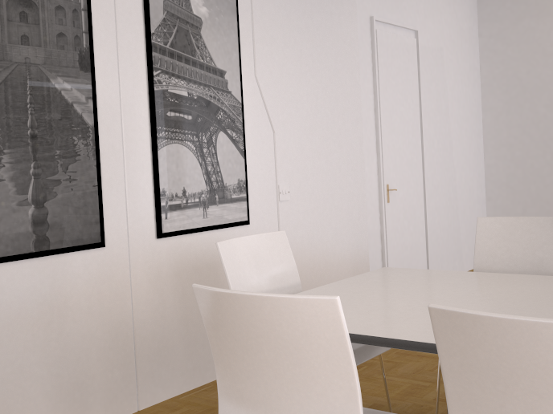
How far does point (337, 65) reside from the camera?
5294mm

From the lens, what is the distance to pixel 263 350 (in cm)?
186

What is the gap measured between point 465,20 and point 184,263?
5049mm

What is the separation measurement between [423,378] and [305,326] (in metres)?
2.51

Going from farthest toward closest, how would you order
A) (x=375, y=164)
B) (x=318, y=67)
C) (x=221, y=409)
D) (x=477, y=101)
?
(x=477, y=101)
(x=375, y=164)
(x=318, y=67)
(x=221, y=409)

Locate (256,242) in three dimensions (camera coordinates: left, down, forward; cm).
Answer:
(9, 16, 319)

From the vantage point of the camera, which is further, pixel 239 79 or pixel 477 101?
pixel 477 101

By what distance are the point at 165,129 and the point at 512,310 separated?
7.09ft

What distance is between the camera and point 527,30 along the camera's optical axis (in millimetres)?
7628

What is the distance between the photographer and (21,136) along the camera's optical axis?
3147 millimetres

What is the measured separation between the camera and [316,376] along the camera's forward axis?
1801 millimetres

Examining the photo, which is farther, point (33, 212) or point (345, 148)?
point (345, 148)

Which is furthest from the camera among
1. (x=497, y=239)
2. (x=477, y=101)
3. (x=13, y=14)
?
(x=477, y=101)

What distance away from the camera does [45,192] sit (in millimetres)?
3247

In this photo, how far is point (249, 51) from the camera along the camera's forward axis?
4460mm

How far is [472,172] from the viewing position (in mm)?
7762

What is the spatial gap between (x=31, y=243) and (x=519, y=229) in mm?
2294

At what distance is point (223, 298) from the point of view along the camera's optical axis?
1.87 meters

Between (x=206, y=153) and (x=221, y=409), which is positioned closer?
(x=221, y=409)

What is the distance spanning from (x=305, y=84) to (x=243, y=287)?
2310mm

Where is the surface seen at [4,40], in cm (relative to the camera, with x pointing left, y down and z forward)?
(119, -73, 308)

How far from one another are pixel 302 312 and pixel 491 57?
22.4ft

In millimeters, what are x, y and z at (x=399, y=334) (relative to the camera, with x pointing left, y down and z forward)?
(-363, 377, 2124)
